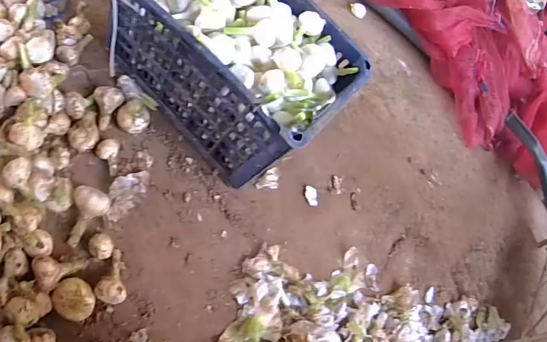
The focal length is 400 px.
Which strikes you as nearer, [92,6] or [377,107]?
[92,6]

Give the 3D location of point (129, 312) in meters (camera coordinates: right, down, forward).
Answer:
(-0.251, 0.257, 0.643)

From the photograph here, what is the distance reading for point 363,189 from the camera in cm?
97.0

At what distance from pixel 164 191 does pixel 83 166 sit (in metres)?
0.17

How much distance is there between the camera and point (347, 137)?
100.2 cm

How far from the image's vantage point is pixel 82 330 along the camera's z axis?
1.939ft

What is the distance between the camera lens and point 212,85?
0.65 m

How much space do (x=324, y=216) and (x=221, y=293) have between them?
29.4 centimetres

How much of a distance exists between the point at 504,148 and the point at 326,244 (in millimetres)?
902

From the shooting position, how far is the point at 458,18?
1.07m

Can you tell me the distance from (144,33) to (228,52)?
177 millimetres

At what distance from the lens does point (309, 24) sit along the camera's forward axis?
74.0 cm

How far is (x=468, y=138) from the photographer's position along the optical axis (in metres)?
1.22

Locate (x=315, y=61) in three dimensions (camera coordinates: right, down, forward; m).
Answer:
(0.082, -0.196, 0.699)

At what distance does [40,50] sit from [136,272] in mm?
458

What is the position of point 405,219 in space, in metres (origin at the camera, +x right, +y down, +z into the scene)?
(0.356, 0.121, 1.004)

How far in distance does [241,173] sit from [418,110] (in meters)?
0.70

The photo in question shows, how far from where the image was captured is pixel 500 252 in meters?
1.19

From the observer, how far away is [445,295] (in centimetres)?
98.8
